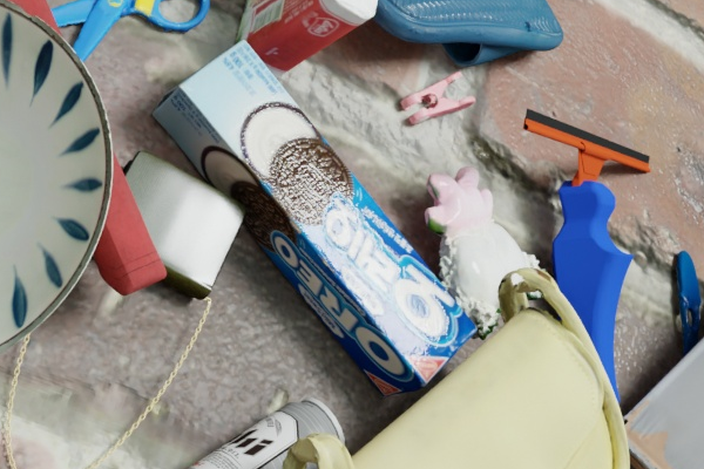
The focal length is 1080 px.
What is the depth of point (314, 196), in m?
0.613
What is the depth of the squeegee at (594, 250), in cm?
75.0
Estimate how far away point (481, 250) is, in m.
0.692
